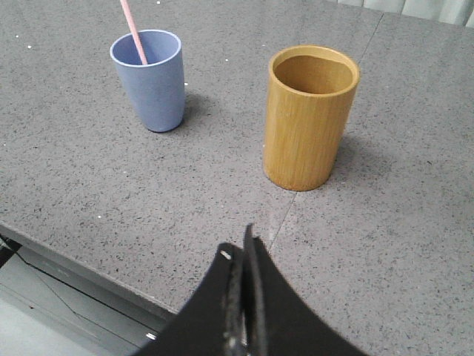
Question: How long is the bamboo cup at 313,81, measured along its longest visible side?
Answer: End to end, the bamboo cup at 313,81 spans about 14.8 cm.

Question: What's the distance from my viewpoint to the thin pale pink chopstick at 141,50?
Answer: From the viewpoint of this photo, the thin pale pink chopstick at 141,50 is 43.0 cm away.

Question: Not the length, the width: how wide is the blue cup at 153,85?
Answer: The span of the blue cup at 153,85 from edge to edge is 6.8 cm.

Question: Give me the longest visible dimension of the blue cup at 153,85.
Answer: The length of the blue cup at 153,85 is about 11.8 cm.

Question: Could you tell me how far apart the thin pale pink chopstick at 141,50 and the bamboo cup at 313,81 really are?
Answer: The vector from the thin pale pink chopstick at 141,50 to the bamboo cup at 313,81 has a length of 20.4 cm.

Question: What would you say the width of the bamboo cup at 313,81 is?
Answer: The bamboo cup at 313,81 has a width of 7.4 cm.

Question: What's the distance to the bamboo cup at 313,81 from the camera position?
Answer: As far as I can tell, the bamboo cup at 313,81 is 37.7 cm from the camera.

